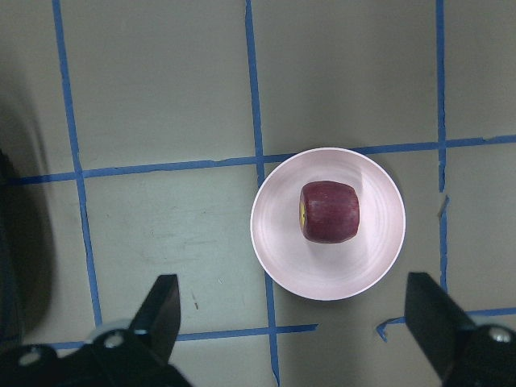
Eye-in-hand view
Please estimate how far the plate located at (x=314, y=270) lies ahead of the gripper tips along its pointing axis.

325 millimetres

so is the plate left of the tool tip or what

no

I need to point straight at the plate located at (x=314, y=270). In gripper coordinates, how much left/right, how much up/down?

48 millimetres right, 135 millimetres down

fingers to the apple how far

271 millimetres

